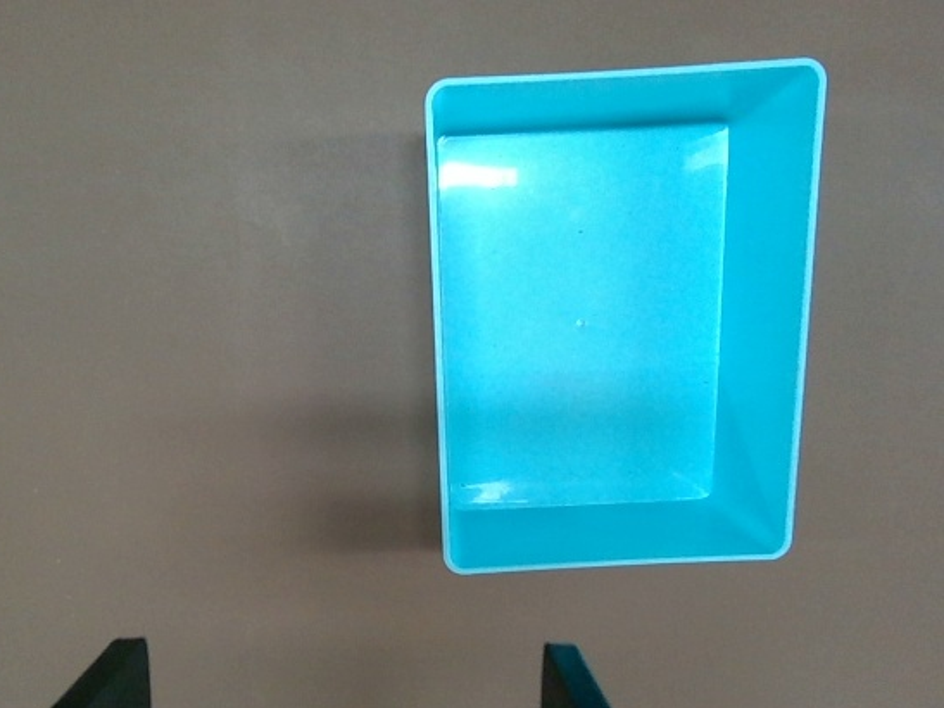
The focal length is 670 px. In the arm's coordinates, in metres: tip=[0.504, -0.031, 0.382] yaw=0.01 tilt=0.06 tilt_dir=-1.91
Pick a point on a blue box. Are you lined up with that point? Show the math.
Blue box: at (623, 216)
Going straight down, the gripper lands at: (388, 408)
Gap right in the picture: about 0.181 m
Gap up in the picture: about 0.148 m
Picture right, in the arm's axes = (cos(yaw), sin(yaw)) = (cos(0.01), sin(0.01)) = (1.000, 0.010)
Picture up, in the arm's axes = (-sin(yaw), cos(yaw)) = (-0.010, 1.000)
Move = gap right * picture right + gap up * picture up = 0.181 * (1.000, 0.010) + 0.148 * (-0.010, 1.000) = (0.180, 0.150) m
Goal = tip + move = (0.504, -0.031) + (0.180, 0.150) = (0.684, 0.119) m
Length of the move = sqrt(0.180^2 + 0.150^2) = 0.234 m
Lined up (within 0.02 m)? 0.234 >= 0.02, so no
